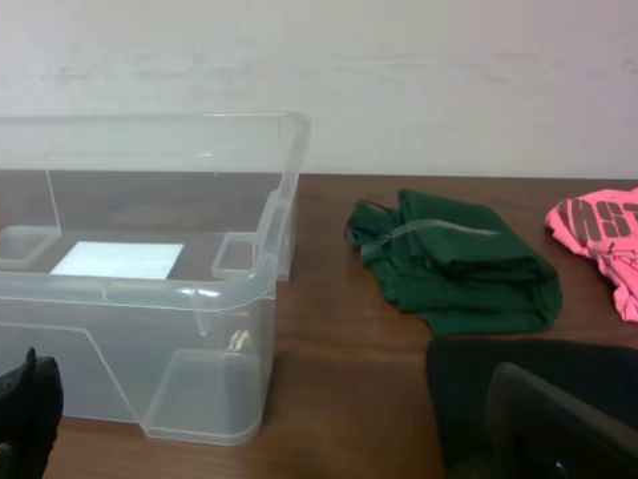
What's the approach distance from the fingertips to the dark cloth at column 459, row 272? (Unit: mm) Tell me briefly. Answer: Estimated 224 mm.
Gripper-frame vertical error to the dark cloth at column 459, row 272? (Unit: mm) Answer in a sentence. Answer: Shift 93 mm down.
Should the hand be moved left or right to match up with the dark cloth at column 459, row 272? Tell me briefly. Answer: Right, no doubt.
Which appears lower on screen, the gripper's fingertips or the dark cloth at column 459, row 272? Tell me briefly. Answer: The gripper's fingertips are lower in the image.
